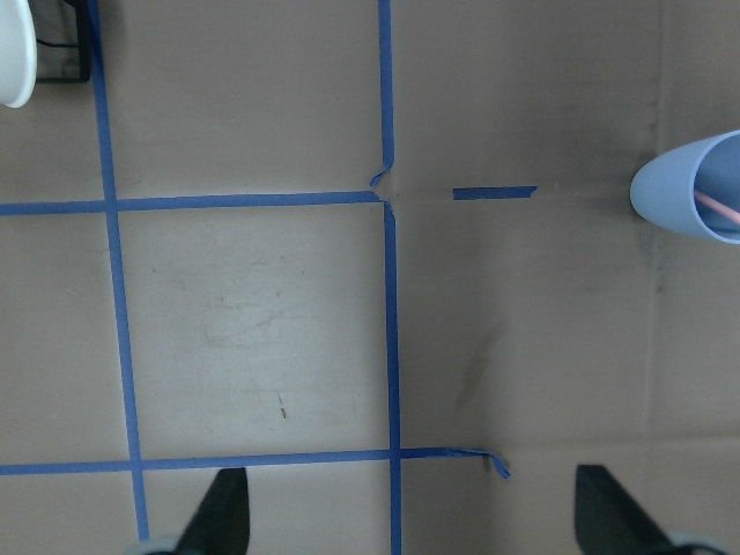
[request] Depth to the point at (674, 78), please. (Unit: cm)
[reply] Somewhere near 46.1cm.
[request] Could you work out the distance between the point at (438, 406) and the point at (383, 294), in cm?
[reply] The distance is about 11.8cm.
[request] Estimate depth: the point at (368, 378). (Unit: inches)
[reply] Approximately 19.4in.
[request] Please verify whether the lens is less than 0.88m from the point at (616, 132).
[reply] yes
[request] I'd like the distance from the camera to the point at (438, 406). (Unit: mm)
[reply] It's about 498mm away.
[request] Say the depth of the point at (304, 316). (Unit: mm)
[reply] 481mm, roughly.
